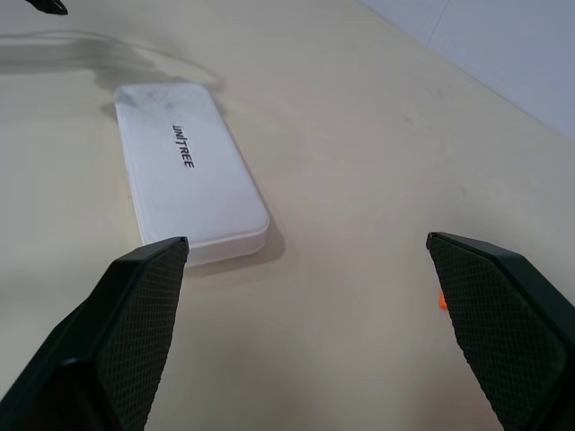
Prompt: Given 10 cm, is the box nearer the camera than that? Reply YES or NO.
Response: NO.

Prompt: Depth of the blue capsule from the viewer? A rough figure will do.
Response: Not visible.

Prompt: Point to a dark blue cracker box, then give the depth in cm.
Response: Dark blue cracker box not found.

